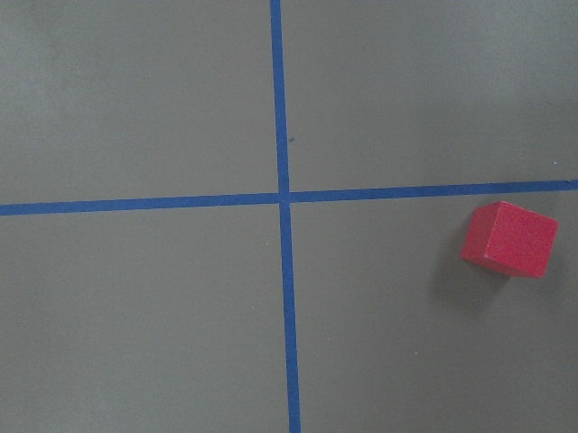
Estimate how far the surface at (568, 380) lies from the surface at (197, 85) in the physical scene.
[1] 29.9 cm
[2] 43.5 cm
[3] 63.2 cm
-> 2
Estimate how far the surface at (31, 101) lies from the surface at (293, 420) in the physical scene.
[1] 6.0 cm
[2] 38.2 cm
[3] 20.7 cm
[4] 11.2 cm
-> 2
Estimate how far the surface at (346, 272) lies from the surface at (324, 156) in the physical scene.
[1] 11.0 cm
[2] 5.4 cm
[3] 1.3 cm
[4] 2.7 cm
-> 1
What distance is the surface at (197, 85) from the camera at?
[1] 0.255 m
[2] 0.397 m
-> 2
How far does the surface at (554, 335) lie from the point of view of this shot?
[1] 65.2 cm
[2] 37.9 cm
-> 2
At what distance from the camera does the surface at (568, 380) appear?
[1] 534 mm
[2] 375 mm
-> 2
